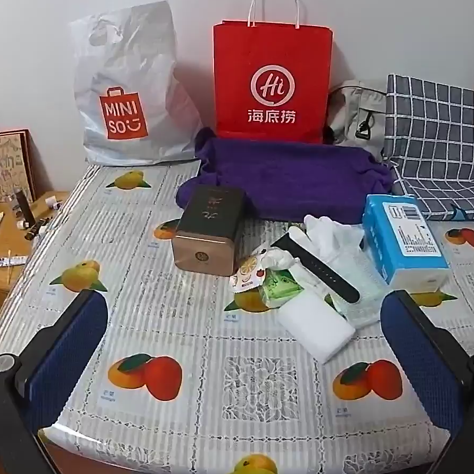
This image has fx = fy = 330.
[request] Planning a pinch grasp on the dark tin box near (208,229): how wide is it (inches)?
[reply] 3.2 inches
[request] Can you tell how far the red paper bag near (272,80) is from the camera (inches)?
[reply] 24.0 inches
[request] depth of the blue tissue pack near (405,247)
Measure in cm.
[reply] 40.1 centimetres
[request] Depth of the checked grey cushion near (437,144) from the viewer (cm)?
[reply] 61.4 centimetres
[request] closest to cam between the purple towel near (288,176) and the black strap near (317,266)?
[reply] the black strap
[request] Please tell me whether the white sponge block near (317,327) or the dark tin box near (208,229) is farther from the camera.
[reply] the dark tin box
